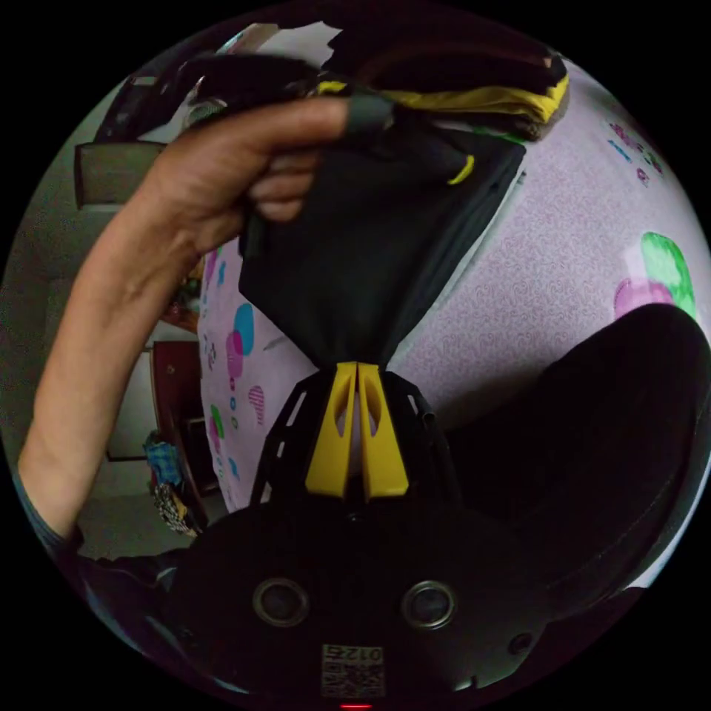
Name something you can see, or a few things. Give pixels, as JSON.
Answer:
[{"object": "pants", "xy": [369, 252]}]

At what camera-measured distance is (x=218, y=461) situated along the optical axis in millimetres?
647

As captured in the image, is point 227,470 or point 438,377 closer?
point 438,377

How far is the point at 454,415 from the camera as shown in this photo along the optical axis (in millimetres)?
179

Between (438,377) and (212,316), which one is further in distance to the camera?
(212,316)

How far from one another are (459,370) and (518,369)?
0.054m

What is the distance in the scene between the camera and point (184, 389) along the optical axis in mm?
2126

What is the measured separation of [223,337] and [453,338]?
57.0 centimetres

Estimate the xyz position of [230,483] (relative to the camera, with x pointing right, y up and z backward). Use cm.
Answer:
(-45.3, -44.5, -59.3)

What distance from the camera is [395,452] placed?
0.068m

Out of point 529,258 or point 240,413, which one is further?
point 240,413

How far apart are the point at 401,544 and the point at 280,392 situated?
0.333m

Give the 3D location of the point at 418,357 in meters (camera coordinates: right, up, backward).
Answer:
(0.062, 0.004, -0.196)

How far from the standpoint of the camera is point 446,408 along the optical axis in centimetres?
18.3

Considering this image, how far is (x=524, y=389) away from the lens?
0.461ft

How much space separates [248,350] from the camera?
1.344ft

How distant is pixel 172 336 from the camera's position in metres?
2.156

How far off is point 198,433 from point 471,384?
2.091m
